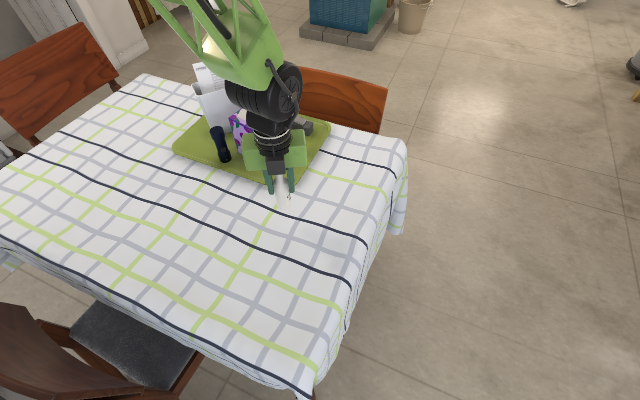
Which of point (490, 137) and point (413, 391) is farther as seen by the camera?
point (490, 137)

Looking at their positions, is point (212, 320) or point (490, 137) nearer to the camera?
point (212, 320)

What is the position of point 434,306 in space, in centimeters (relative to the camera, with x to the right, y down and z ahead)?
(51.1, 47.5, 141.7)

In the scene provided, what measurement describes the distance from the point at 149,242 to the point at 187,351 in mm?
360

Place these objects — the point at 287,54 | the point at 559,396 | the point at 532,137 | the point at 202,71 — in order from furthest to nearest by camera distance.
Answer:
the point at 287,54
the point at 532,137
the point at 559,396
the point at 202,71

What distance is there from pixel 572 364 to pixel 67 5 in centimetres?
370.4

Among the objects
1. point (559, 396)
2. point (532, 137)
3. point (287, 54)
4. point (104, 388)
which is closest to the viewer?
point (104, 388)

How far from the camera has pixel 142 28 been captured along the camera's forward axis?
3.197m

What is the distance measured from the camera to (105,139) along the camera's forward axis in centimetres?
96.1

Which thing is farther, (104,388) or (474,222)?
(474,222)

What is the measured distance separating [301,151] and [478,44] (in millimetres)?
3114

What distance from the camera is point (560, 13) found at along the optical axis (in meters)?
3.336

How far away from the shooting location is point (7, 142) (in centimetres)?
214.0

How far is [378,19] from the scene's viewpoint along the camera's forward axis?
306.9cm

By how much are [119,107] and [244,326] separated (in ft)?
2.909

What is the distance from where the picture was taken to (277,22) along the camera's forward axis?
326.8cm

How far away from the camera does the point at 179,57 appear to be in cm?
283.6

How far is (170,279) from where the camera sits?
0.675m

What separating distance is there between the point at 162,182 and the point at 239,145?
22.6cm

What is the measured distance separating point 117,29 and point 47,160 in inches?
91.78

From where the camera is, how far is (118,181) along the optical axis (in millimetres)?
853

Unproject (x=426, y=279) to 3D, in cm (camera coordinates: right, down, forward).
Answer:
(50.2, 37.5, 149.8)

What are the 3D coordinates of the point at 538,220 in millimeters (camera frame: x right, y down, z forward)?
(1170, 110, 1701)
